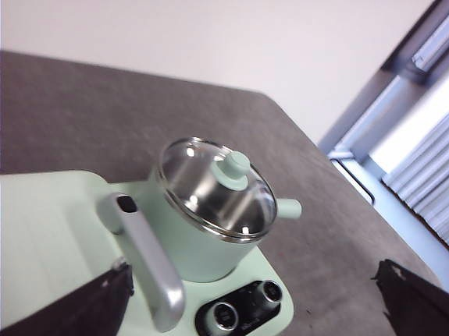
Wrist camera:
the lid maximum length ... 151 millimetres
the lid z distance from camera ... 396 millimetres
